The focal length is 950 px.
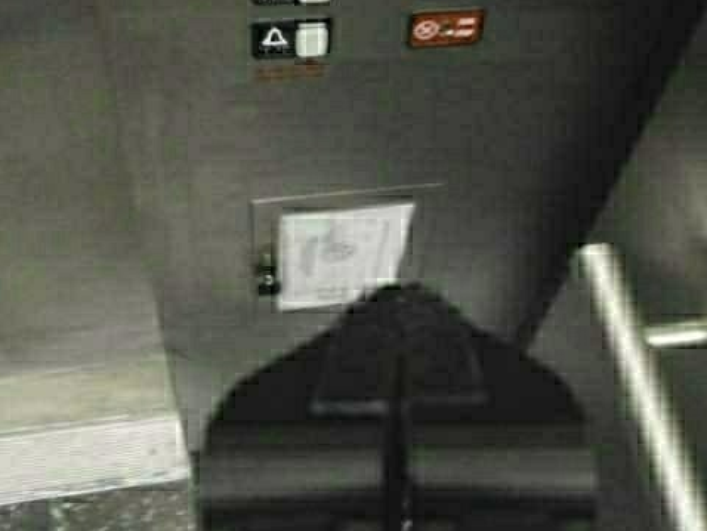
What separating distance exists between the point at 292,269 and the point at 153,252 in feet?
0.342

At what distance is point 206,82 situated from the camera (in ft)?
1.765

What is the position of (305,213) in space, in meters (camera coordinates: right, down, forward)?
(-0.033, -0.036, 0.667)

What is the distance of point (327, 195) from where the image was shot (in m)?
0.650

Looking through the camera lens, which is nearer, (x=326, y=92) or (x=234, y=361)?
(x=326, y=92)

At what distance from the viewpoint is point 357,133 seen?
58.7 centimetres

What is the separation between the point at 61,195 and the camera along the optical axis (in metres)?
0.634

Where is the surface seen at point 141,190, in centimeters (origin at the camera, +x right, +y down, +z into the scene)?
(-13.8, -4.9, 63.2)

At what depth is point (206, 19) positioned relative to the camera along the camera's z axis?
49.1cm

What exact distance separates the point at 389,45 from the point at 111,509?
0.714 meters

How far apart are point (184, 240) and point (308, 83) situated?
7.90 inches

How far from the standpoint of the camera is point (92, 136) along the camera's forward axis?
58.3 centimetres

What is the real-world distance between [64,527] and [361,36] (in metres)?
0.732

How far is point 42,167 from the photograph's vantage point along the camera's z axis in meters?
0.607

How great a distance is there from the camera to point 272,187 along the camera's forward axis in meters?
0.639

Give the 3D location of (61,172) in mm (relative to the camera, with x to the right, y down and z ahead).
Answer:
(-182, -59, 611)

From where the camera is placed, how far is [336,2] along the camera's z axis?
482 mm

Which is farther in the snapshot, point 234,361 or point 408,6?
point 234,361

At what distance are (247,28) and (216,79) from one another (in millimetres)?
48

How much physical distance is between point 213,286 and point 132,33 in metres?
0.293
